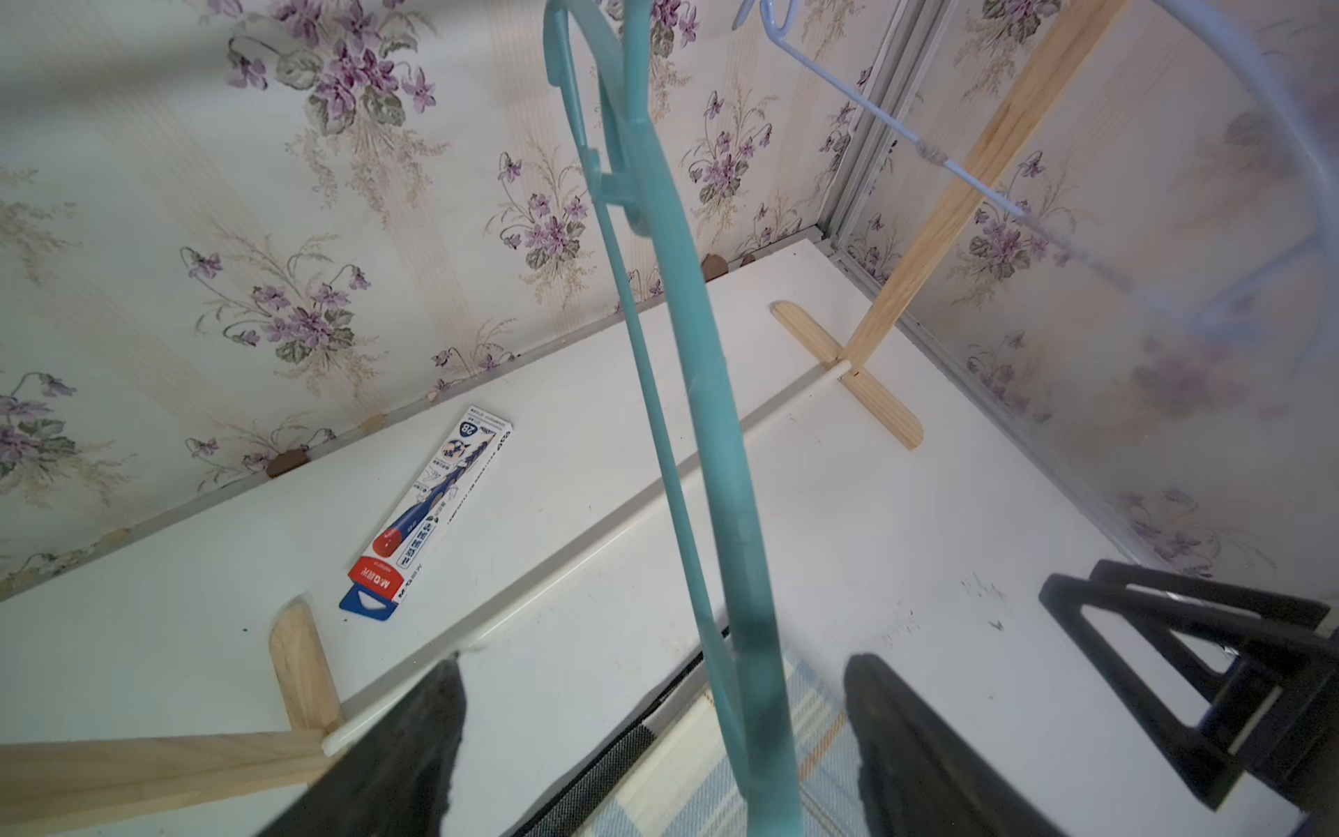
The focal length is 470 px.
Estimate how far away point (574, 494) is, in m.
0.468
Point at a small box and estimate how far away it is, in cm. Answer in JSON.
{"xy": [383, 573], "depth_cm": 40.5}
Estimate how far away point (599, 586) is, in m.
0.429
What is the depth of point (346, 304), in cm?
41.6
